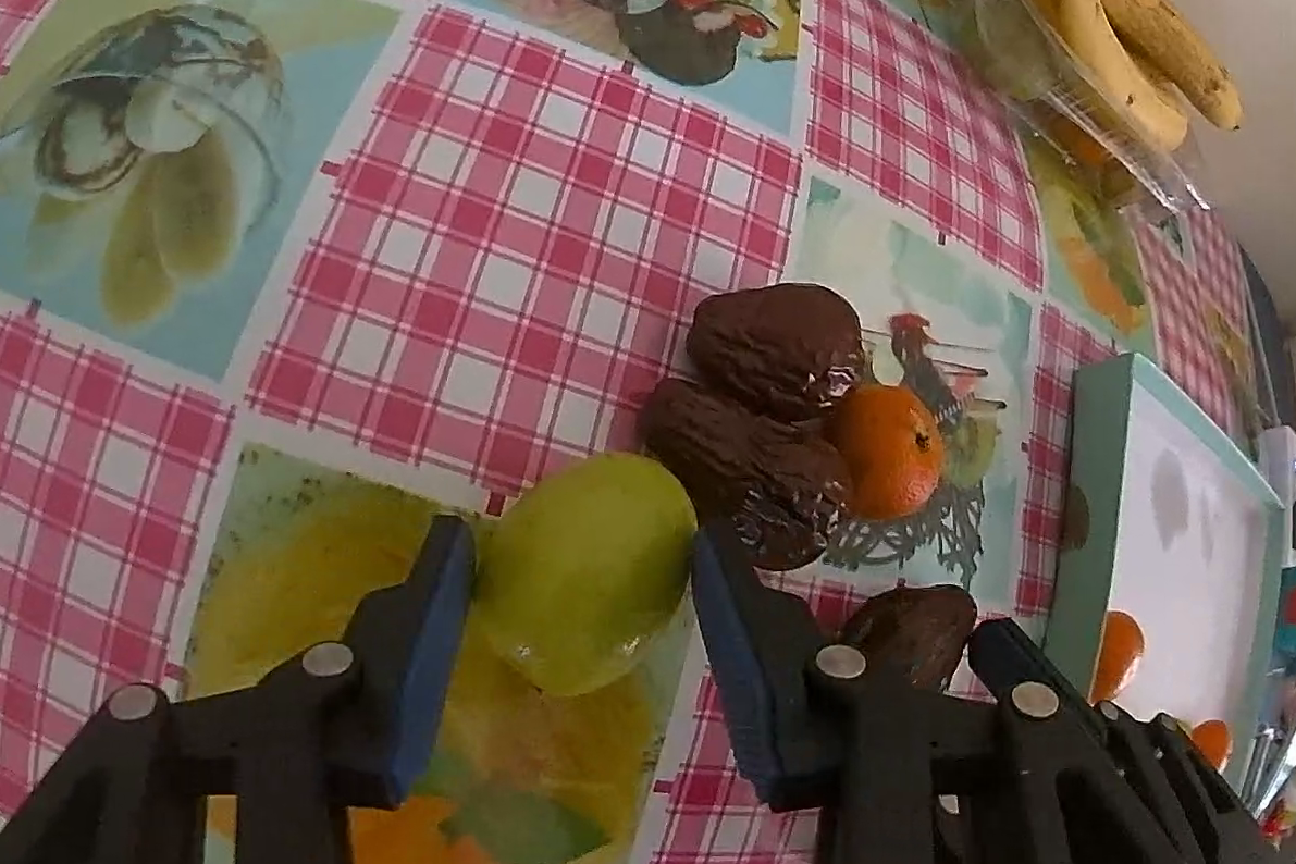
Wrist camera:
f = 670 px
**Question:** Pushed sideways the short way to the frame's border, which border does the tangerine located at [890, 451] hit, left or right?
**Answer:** right

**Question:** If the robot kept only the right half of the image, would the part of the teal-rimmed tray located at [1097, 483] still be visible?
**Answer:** yes

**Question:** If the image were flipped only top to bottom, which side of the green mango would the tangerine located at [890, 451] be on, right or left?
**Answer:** right

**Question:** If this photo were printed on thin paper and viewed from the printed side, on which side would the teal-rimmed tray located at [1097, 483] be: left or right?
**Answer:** right

